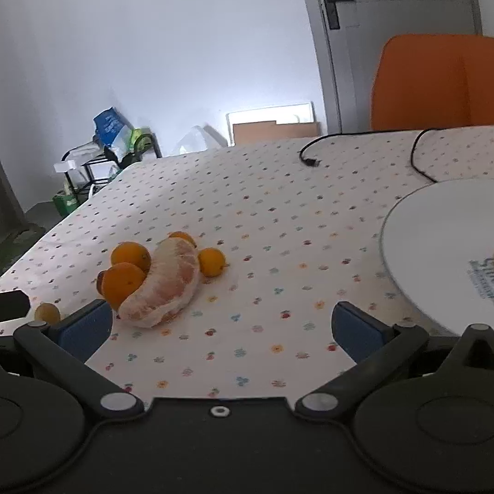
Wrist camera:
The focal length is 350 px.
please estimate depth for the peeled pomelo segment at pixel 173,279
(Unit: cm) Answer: It's about 27.1cm away.
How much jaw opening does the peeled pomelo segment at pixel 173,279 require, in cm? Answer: Looks like 4.0cm.
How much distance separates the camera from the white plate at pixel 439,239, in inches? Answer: About 9.7in from the camera.
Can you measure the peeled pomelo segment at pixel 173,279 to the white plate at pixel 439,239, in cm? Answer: Straight line: 22.4cm.
